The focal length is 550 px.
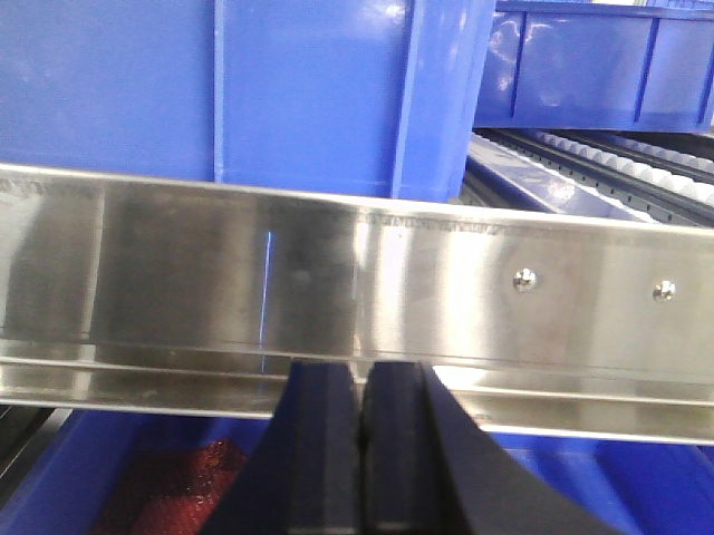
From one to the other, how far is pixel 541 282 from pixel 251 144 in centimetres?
13.4

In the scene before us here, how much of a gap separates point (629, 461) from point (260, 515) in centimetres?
96.2

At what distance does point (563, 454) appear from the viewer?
3.180 ft

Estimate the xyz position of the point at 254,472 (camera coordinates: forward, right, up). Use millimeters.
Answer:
(79, -14, -32)

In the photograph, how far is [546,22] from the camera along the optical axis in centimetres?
76.7

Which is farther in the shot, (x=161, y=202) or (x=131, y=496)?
(x=131, y=496)

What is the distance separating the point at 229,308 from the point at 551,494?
0.568ft

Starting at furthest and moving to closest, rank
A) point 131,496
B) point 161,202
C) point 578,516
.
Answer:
1. point 131,496
2. point 161,202
3. point 578,516

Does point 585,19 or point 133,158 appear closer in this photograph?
point 133,158

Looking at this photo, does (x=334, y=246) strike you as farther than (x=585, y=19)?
No

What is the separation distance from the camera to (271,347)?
0.759 ft

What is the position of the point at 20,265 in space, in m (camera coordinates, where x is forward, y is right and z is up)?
(0.216, -0.130, -0.007)

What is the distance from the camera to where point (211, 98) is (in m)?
0.23

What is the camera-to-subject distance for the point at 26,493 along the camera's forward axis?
0.52 meters

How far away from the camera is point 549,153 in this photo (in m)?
0.74

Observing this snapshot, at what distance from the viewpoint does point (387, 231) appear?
22.0 cm

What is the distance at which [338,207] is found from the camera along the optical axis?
20.6 cm

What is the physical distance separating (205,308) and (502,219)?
0.12m

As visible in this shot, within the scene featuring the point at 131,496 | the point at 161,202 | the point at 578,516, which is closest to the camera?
the point at 578,516

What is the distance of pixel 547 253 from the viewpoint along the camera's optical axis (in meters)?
0.22

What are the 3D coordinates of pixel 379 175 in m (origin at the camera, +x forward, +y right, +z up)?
(0.244, 0.010, 0.033)

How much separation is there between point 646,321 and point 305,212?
149 millimetres
